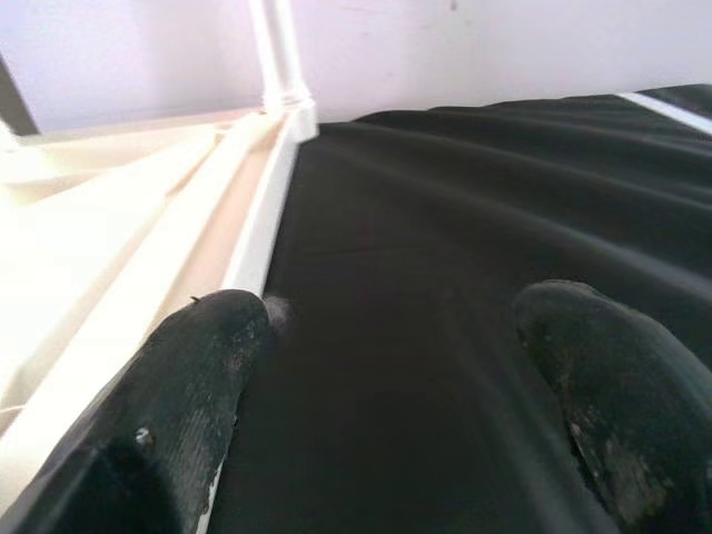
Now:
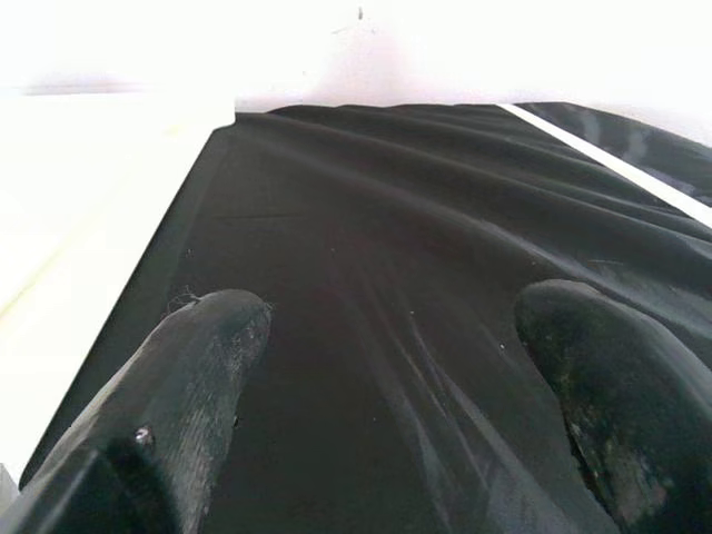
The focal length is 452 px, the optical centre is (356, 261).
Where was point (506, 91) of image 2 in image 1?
[624, 77]
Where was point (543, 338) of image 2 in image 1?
on the gripper
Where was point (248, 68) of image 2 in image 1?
[331, 74]
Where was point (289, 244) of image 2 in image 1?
[390, 283]
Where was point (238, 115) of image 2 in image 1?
[322, 126]
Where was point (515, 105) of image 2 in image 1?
[639, 93]
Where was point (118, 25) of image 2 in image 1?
[201, 41]
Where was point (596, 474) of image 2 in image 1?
on the gripper
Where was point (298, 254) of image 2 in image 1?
[402, 296]
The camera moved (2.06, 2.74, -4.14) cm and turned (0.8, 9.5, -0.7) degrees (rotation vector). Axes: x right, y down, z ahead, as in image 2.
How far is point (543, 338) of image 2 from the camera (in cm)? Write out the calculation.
In image 1: it moves with the camera, so can't triangulate
Depth by eye ≈ 8.8 cm
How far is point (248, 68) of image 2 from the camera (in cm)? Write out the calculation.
In image 1: (331, 74)
Lens distortion: small
Without the rotation = (331, 74) rotated by (-0.8, -9.5, 0.7) degrees = (257, 76)
Parallax in x = 257 - 248 = 9 px, too small to triangulate
Depth by eye ≈ 52.8 cm
